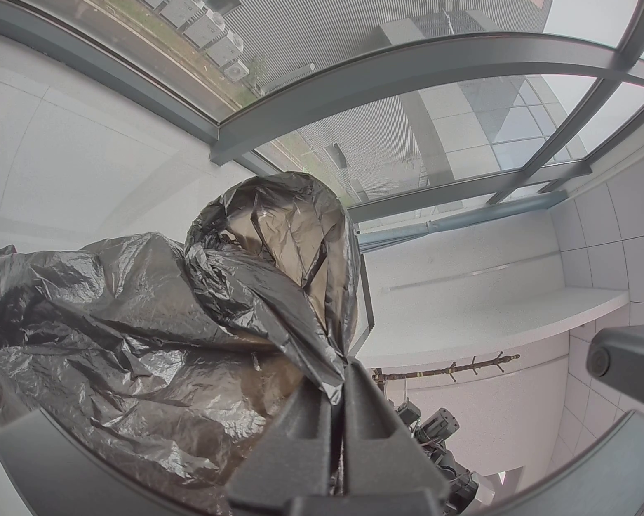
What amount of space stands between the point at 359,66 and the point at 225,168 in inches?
26.56

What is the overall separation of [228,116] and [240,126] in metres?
0.083

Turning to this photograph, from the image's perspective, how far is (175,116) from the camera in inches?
22.55

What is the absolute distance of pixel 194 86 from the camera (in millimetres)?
557

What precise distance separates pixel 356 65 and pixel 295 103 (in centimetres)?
24.6

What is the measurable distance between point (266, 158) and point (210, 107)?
1.380ft

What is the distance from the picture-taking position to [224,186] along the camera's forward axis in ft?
2.791

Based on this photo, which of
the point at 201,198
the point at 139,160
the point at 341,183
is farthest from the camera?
the point at 341,183

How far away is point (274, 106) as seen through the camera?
2.204 feet

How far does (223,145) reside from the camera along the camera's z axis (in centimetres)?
75.9

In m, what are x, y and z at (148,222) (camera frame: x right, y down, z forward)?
(-0.509, -0.097, 0.524)

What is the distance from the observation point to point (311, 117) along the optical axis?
2.147 ft

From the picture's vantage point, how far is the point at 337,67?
0.577 metres

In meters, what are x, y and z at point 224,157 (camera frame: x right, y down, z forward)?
(-0.402, -0.409, 0.787)

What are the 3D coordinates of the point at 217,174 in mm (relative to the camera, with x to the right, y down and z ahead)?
(-438, -342, 813)

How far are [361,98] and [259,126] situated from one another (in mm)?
380

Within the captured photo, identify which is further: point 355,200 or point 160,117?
point 355,200

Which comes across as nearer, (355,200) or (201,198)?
(201,198)

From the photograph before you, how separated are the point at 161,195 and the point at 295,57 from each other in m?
0.631

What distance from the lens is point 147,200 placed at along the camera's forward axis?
522 mm

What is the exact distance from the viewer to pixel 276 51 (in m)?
0.508

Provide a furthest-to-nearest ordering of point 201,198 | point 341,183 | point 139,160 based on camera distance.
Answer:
point 341,183 → point 201,198 → point 139,160

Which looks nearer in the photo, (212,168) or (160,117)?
(160,117)
